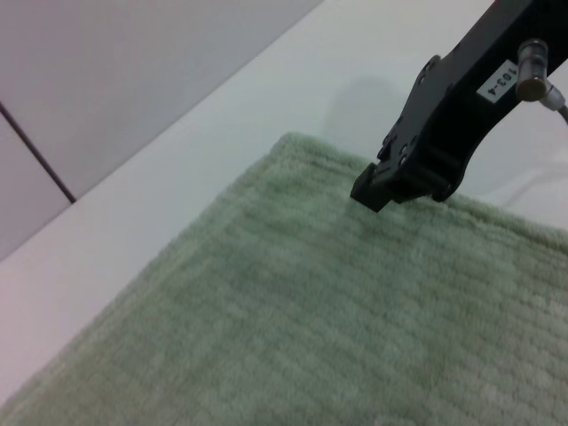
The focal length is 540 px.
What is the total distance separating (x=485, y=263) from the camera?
29.2 cm

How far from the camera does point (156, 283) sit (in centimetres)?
32.8

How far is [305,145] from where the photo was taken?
1.212 feet

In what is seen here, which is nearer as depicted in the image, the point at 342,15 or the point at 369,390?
the point at 369,390

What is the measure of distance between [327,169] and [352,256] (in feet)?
0.231

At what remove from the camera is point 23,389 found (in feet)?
0.985

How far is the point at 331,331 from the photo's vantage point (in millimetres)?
285

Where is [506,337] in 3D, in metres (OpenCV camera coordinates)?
(0.111, 0.060, 0.265)

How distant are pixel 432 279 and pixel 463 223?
42mm

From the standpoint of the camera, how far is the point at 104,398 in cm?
28.4

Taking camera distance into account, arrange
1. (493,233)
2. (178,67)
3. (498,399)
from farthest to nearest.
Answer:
(178,67), (493,233), (498,399)

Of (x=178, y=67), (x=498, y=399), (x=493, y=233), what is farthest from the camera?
(x=178, y=67)

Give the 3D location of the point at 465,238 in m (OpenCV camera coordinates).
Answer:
(0.105, 0.013, 0.304)

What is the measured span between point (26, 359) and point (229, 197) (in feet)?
0.507

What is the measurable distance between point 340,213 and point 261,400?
0.122m

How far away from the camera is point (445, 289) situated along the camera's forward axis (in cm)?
28.7

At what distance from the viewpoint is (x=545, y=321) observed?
0.266 metres

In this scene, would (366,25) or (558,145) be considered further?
(366,25)

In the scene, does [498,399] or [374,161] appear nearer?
[498,399]

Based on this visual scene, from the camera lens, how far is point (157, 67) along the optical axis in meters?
0.399

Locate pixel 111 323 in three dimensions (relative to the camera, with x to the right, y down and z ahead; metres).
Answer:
(-0.097, 0.063, 0.316)

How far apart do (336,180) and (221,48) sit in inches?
6.47

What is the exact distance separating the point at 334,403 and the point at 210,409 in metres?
0.061
